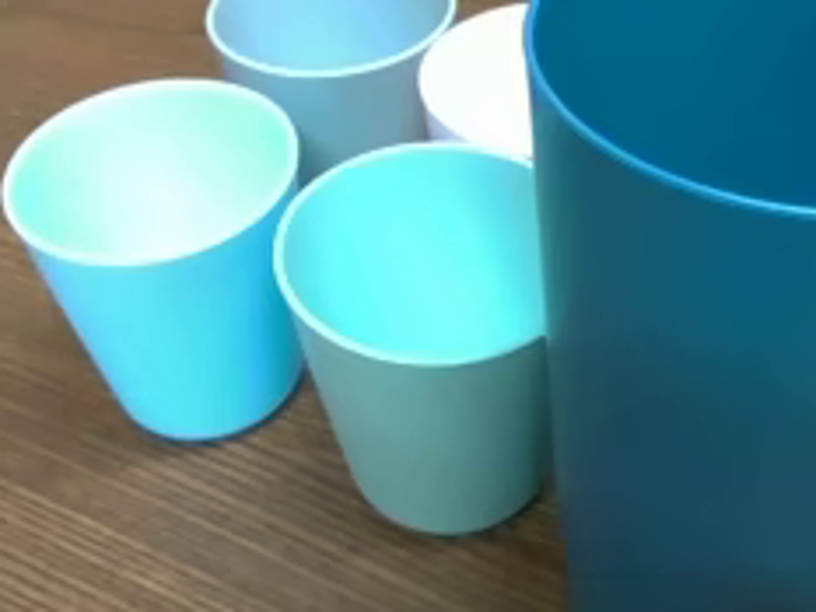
If someone pokes the right side of the light blue cup located at 155,173 from the camera's perspective, does it slide closer or farther with respect to the pale blue cup located at 327,19?
A. farther B. closer
A
If one person said the pale blue cup located at 327,19 is left of the light blue cup located at 155,173 and another said the light blue cup located at 155,173 is left of the pale blue cup located at 327,19, which claim would be right, the first claim or the second claim?
A. the second claim B. the first claim
A
